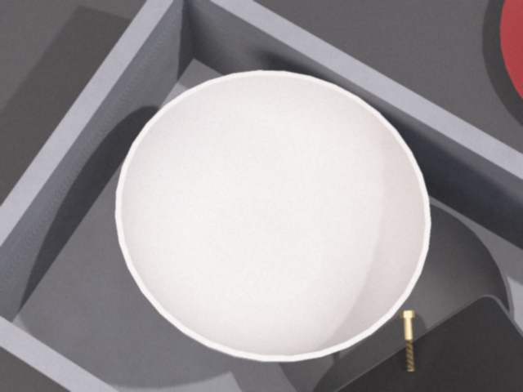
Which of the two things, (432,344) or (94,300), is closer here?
(432,344)

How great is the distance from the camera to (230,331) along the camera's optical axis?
0.68 metres

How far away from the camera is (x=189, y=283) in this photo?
0.70m

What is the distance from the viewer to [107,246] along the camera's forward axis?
77.5 centimetres

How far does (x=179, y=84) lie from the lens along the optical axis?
2.652 feet

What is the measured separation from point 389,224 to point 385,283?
4.2 cm

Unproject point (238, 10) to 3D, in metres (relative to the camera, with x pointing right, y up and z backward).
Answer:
(-0.015, 0.116, -0.697)

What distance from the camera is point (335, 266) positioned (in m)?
0.71

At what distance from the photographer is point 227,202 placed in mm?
728

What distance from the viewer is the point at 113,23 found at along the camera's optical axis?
825 mm

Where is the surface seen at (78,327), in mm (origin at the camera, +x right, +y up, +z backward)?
(-125, -90, -759)

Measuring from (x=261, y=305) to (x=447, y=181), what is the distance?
0.15 meters

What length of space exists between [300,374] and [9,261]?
19.9cm

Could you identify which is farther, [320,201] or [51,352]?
[320,201]

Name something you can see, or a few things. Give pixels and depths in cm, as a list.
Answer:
- bolt (408, 336): 67.9 cm

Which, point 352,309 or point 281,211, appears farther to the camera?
point 281,211

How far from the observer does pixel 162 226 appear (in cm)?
70.0

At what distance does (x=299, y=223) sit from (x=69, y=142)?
15.9 centimetres
